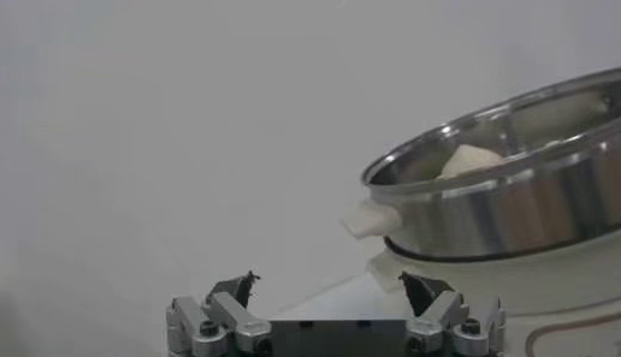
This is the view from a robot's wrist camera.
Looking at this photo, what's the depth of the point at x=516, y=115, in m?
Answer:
About 0.49 m from the camera.
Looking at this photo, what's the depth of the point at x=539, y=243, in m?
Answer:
About 0.30 m from the camera.
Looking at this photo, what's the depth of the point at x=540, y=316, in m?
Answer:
About 0.32 m from the camera.
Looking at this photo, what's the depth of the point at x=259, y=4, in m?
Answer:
About 0.63 m from the camera.
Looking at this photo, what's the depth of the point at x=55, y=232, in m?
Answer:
About 0.64 m from the camera.
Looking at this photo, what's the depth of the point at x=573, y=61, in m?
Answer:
About 0.71 m from the camera.
